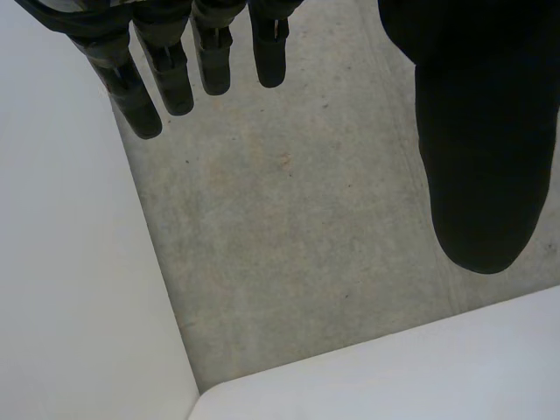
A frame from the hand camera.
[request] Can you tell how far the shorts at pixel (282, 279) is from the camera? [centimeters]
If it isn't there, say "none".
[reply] none
[request] Does this frame include the floor?
[reply] Yes.
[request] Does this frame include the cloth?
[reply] No.
